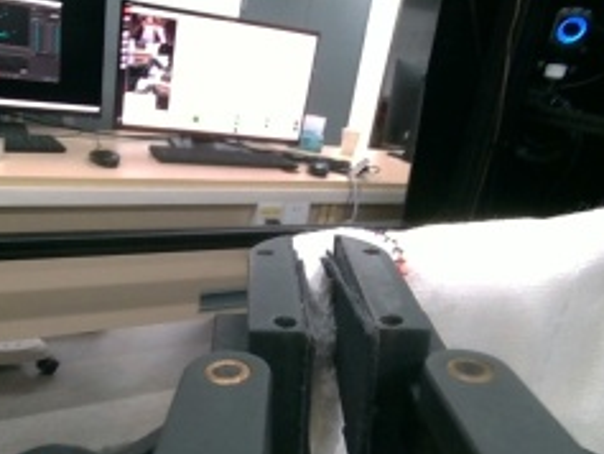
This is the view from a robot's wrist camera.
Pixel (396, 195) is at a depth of 176.1 centimetres.
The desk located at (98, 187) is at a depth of 122.8 centimetres.
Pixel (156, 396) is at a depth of 167.7 centimetres.
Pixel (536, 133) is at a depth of 143.9 centimetres.
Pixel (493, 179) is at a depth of 145.2 centimetres.
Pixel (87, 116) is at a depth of 156.3 centimetres.
